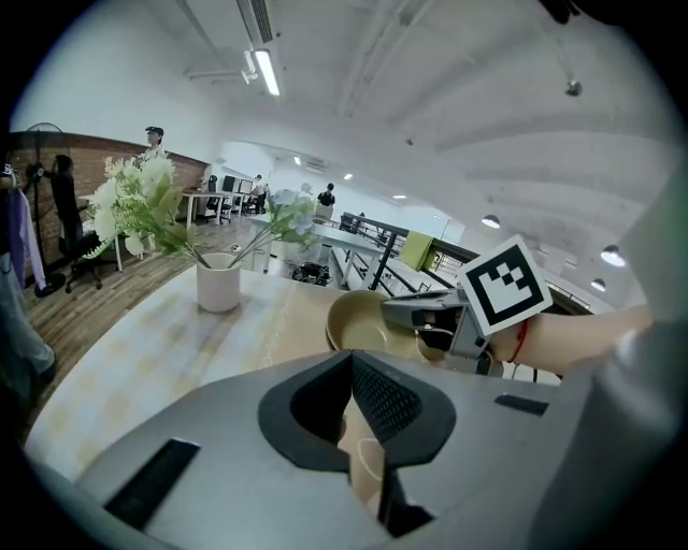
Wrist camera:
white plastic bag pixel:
White plastic bag not found
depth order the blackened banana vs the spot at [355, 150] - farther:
Not visible
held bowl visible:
Yes
